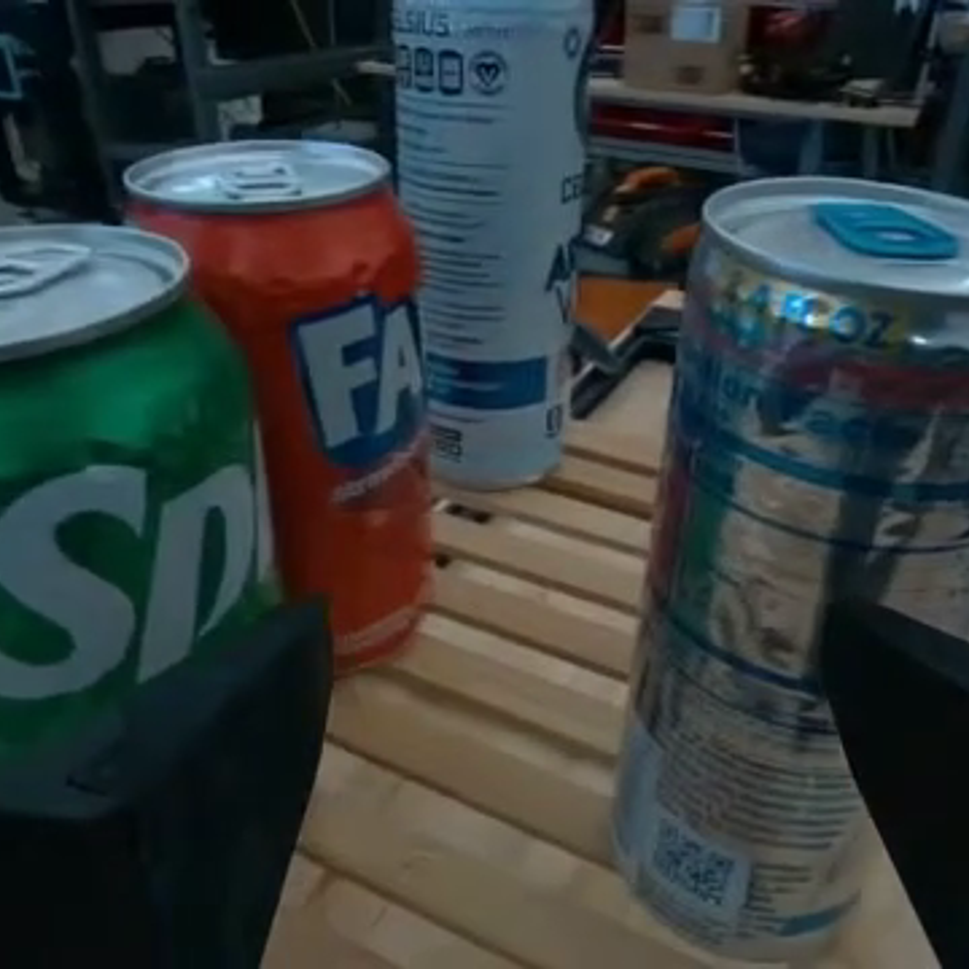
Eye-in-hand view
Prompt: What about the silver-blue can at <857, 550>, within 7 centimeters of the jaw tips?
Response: yes

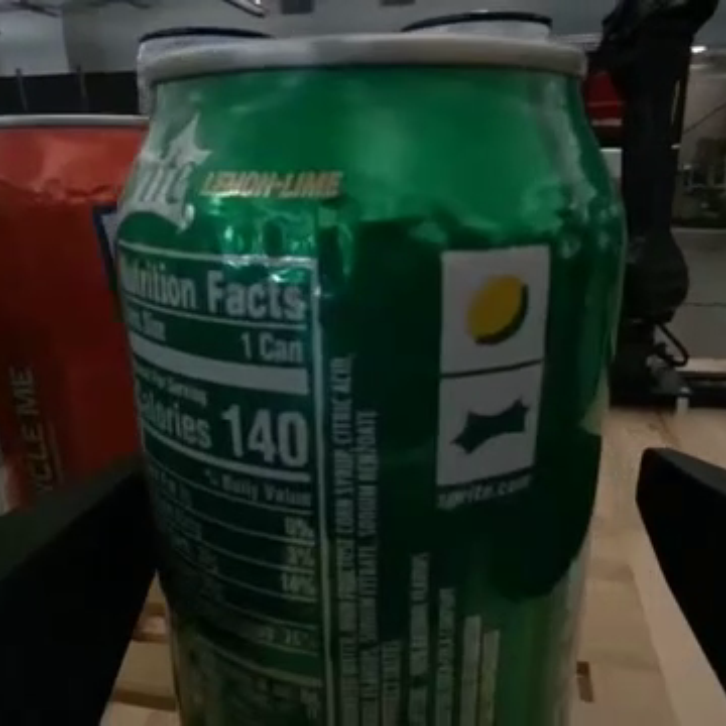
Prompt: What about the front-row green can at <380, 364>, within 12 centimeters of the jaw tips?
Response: yes

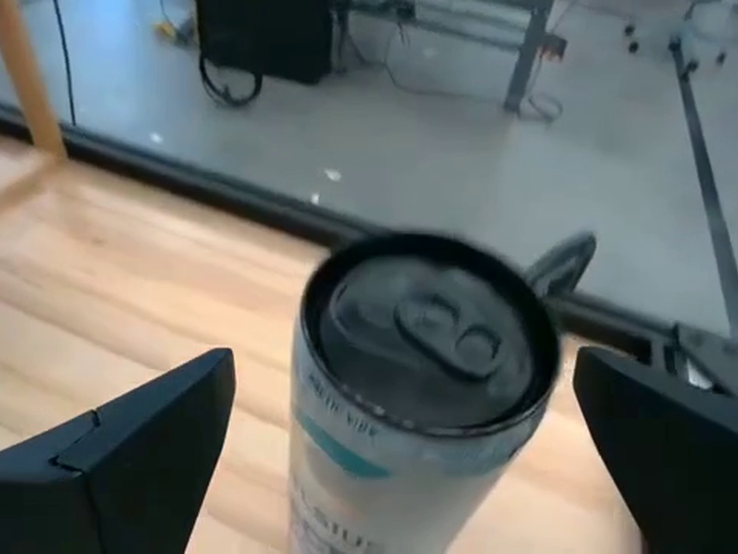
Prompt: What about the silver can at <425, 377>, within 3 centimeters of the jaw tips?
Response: yes

